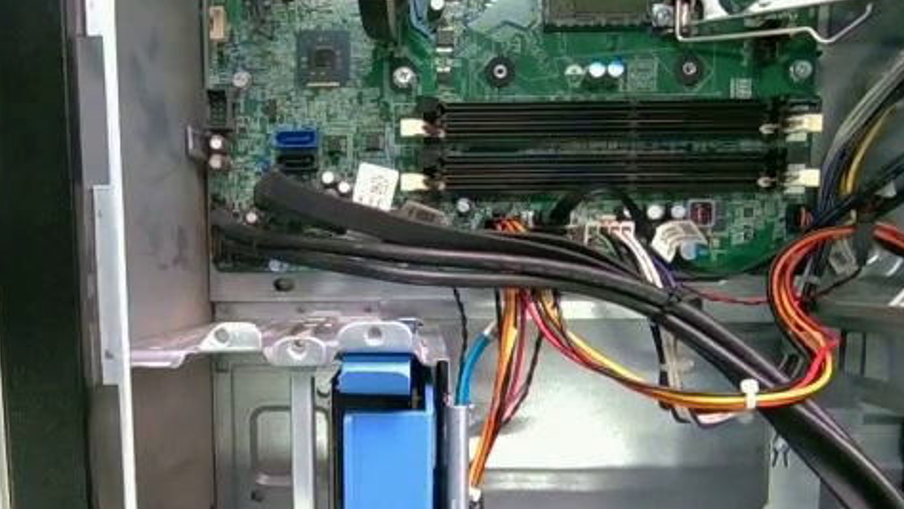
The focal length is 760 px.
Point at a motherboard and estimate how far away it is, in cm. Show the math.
Pixel: (443, 56)
Opposite edges: (207, 76), (815, 82)
Apparent span = √((815 - 207)² + (82 - 76)²) = 608 px
True span ≈ 24.3 cm
Distance = focal length · true span / apparent span = 760 · 24.3 / 608 = 30.4 cm
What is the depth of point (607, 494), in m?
0.336
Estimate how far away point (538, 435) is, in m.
0.335
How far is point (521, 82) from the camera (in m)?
0.302
